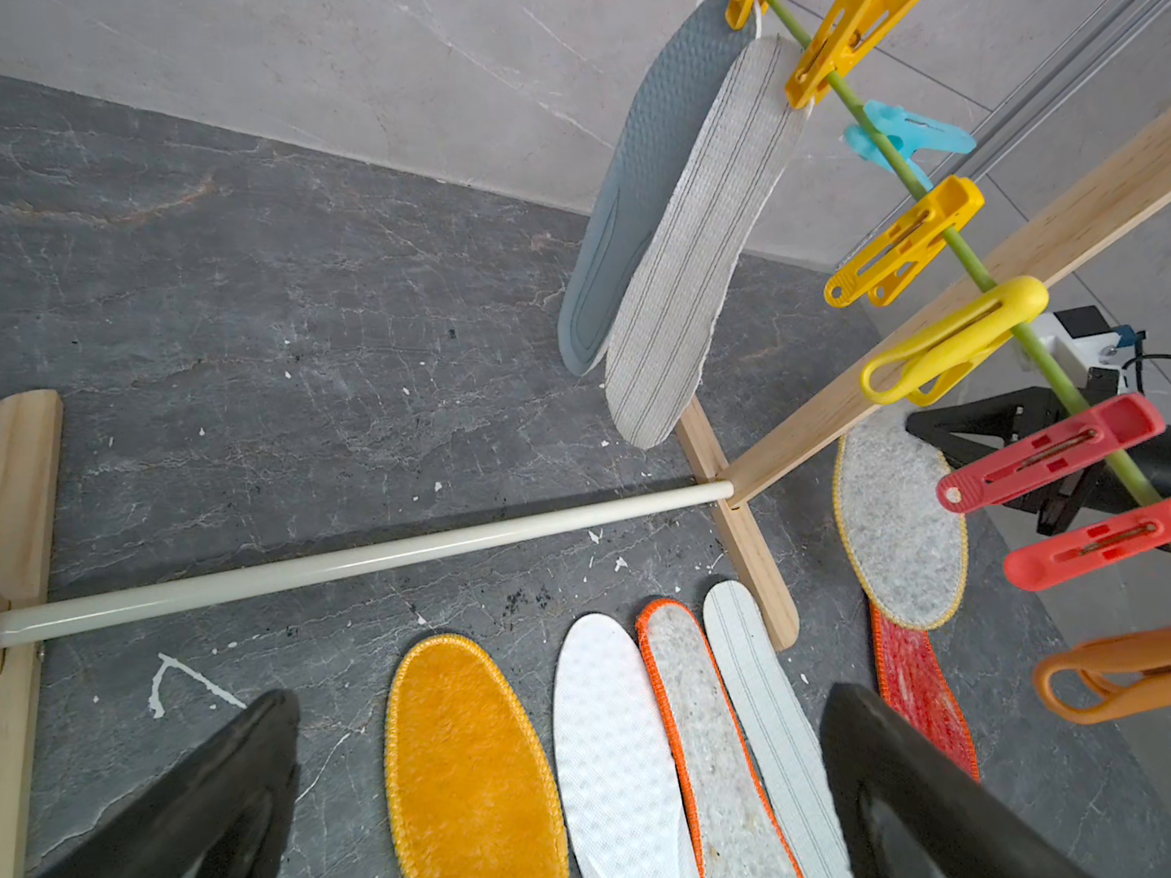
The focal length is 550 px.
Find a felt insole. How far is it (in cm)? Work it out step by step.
Pixel: (466, 771)
Edge pixels: (387, 800), (551, 774)
Span in pixels = √((551 − 387)² + (800 − 774)²) = 166 px
True span ≈ 8.0 cm
Depth = focal length × true span / span in pixels = 550 × 8.0 / 166 = 26.5 cm
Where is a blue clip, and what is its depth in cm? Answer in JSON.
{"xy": [911, 131], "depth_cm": 21.2}
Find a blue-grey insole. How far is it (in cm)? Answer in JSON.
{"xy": [683, 80], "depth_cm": 28.9}
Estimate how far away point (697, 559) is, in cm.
40.2
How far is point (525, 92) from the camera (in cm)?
49.6
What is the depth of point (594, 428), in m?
0.428
